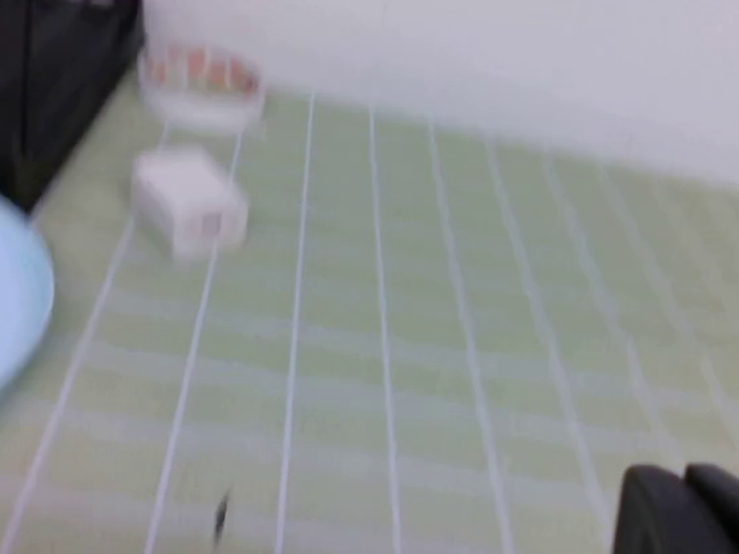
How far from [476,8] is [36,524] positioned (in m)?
0.52

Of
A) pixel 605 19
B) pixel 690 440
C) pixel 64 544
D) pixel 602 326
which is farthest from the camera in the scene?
pixel 605 19

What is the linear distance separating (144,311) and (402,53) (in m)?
0.36

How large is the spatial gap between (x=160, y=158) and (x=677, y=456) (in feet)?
1.08

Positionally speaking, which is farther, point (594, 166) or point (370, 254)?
point (594, 166)

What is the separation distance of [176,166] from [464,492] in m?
0.25

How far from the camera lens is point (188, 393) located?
1.206 feet

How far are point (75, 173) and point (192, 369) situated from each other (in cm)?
18.1

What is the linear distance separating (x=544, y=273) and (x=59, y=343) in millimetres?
309

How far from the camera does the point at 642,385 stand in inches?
18.20

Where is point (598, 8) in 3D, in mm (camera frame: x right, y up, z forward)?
(183, 214, 661)

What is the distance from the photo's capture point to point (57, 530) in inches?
11.67

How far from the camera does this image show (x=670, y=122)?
0.72 m

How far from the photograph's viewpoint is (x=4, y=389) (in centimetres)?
34.2

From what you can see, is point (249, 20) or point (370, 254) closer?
point (370, 254)

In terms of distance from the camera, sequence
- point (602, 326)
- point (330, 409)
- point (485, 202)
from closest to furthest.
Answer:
point (330, 409) → point (602, 326) → point (485, 202)

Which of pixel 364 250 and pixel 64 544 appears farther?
pixel 364 250

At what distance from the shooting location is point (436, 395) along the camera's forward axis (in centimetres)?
41.1

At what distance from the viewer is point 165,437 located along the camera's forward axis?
0.34 m

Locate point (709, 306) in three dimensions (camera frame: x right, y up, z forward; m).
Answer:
(0.230, -0.020, 0.555)

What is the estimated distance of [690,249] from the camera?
62.0 centimetres

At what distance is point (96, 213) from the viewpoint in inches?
18.28

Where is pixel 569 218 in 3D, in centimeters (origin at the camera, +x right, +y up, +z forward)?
(15.0, 4.4, 61.2)
